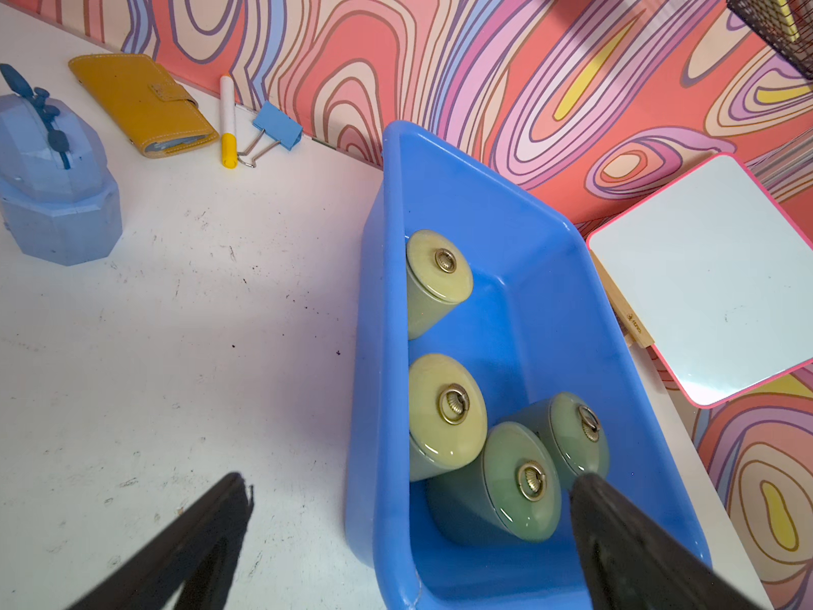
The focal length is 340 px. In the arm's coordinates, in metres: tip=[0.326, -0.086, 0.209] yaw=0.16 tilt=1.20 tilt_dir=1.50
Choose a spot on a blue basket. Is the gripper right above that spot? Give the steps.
Blue basket: pixel (534, 333)
Where the gripper would land: (255, 548)
Gap right in the image ~ 0.306 m
Gap up in the image ~ 0.243 m
Image right, in the arm's axes = (cos(yaw), sin(yaw)) = (cos(0.16), sin(0.16)) = (0.987, 0.159)
Image up, in the arm's axes = (-sin(yaw), cos(yaw)) = (-0.159, 0.987)
Move = gap right * image right + gap up * image up = 0.306 * (0.987, 0.159) + 0.243 * (-0.159, 0.987) = (0.263, 0.288) m
Goal = tip + move = (0.326, -0.086) + (0.263, 0.288) = (0.589, 0.202) m
Length of the move = sqrt(0.263**2 + 0.288**2) = 0.390 m
Lined up (within 0.02 m)? 0.390 >= 0.02, so no
